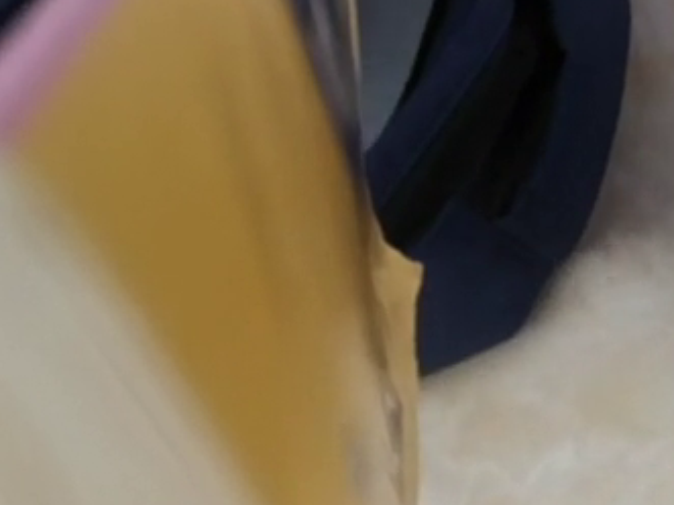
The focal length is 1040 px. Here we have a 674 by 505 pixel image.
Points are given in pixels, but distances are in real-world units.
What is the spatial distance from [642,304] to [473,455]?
0.07 m

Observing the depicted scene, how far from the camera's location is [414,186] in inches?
13.30

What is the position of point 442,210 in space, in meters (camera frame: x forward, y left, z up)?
(0.345, -0.035, 0.014)

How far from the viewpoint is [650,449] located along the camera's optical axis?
0.30 meters

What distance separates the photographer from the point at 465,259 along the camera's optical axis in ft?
1.11

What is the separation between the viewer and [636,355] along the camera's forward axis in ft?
1.04

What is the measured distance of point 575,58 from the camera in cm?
34.7

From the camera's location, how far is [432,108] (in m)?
0.34

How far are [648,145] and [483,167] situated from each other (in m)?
0.06

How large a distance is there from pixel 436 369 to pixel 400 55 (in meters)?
0.12

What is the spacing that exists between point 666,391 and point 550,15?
0.14m

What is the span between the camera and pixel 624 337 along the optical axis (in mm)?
322

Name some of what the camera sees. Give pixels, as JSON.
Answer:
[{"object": "book", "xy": [172, 302]}]

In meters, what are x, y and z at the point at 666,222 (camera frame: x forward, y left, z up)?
(0.333, -0.108, 0.009)

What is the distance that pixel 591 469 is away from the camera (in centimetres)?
30.7
